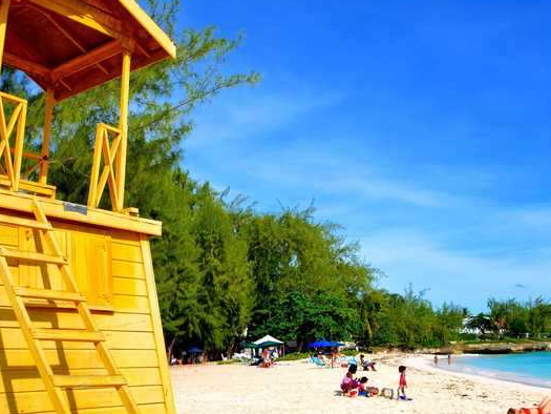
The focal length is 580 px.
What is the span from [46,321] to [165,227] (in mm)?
34063

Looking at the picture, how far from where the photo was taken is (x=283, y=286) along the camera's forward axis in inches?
2371

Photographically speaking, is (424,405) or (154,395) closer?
(154,395)

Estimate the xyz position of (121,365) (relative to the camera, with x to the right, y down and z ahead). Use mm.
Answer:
(-1627, 1668, 6186)

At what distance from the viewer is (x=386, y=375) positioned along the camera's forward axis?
35.5 meters

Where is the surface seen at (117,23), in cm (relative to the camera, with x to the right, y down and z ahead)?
(-202, -233, 738)

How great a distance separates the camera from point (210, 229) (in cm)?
5054

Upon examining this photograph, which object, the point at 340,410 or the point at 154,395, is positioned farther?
the point at 340,410

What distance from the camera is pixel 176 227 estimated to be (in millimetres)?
41323

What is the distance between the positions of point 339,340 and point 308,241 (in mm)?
10960

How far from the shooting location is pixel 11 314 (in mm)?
5492

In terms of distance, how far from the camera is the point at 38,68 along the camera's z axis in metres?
8.69

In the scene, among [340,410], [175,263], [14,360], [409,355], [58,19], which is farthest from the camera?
[409,355]

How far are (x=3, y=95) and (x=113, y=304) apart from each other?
2.70 m

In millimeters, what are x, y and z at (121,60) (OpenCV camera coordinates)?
(-2246, -2135, 8459)

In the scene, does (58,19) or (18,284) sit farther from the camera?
(58,19)

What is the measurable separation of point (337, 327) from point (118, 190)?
49.5m

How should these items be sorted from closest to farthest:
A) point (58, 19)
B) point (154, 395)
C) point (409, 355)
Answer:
1. point (154, 395)
2. point (58, 19)
3. point (409, 355)

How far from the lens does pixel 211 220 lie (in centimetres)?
5090

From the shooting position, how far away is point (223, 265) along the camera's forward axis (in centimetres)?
4977

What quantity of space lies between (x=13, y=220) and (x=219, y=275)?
44104 mm

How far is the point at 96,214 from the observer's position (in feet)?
20.9

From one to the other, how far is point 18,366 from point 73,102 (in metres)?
9.87
